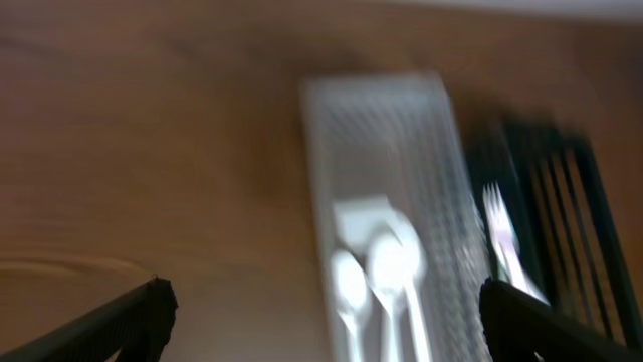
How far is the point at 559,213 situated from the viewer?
1.064 feet

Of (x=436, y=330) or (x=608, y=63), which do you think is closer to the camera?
(x=436, y=330)

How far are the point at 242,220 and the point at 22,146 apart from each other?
0.739 feet

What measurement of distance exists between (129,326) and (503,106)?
1.476 ft

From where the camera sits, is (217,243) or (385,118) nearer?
(217,243)

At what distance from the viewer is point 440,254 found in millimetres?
315

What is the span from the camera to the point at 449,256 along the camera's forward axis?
300 mm

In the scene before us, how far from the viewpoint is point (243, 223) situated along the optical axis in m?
0.33

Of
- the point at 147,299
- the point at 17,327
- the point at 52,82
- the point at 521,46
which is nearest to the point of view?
the point at 147,299

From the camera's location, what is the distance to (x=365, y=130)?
0.36 meters

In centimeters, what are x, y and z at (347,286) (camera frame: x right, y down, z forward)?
(2.3, 10.4, 32.6)

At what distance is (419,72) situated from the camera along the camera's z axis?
40.3cm

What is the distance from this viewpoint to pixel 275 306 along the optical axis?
0.31 metres

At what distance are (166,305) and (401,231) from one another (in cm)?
28.5

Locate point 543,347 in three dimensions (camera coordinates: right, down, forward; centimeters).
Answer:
(4.7, 3.5, 6.9)

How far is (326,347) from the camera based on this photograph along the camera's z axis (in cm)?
31.0

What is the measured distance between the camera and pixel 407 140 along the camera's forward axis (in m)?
0.36

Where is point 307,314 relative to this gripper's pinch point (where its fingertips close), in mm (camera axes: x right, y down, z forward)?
(-14, 94, 220)

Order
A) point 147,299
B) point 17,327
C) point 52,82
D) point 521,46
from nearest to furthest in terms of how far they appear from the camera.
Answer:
point 147,299 → point 17,327 → point 52,82 → point 521,46

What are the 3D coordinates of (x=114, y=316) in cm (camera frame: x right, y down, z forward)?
(-4.5, 2.9, 7.0)

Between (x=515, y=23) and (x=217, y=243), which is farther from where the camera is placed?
(x=515, y=23)

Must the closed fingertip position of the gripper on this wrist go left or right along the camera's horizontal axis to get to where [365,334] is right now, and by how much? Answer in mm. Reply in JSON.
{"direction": "right", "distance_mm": 41}

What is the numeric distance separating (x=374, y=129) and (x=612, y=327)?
28.6 cm

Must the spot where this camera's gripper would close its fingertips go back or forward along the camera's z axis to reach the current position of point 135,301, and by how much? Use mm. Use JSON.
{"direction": "back", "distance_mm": 18}

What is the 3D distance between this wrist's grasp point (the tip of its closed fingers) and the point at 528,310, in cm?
5.3

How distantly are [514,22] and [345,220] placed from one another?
0.37 metres

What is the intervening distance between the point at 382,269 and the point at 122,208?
0.867ft
